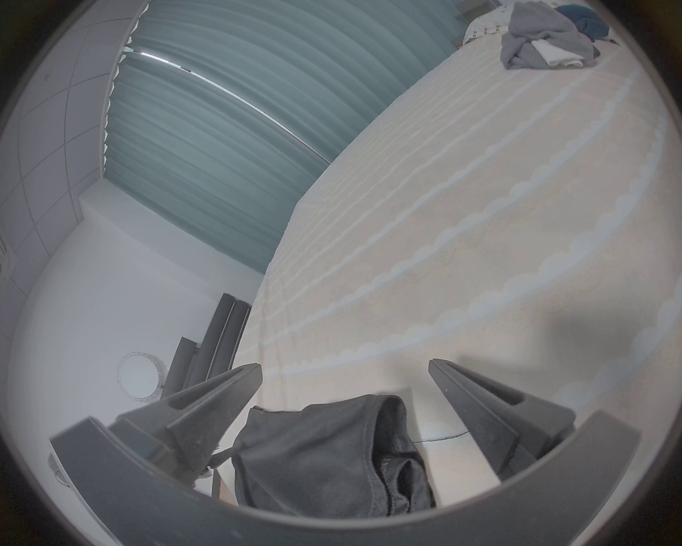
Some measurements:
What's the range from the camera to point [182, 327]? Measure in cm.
155.4 cm
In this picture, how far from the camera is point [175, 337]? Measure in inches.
57.5 in
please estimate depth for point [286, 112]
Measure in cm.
101.5 cm
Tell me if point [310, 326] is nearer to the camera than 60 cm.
Yes
